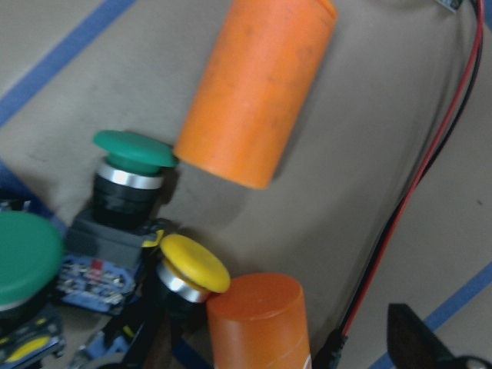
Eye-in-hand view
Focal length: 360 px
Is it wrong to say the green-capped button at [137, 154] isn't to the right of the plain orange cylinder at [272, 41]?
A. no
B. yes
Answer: A
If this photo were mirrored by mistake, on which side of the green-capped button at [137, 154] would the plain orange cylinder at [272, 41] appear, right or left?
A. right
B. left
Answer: B
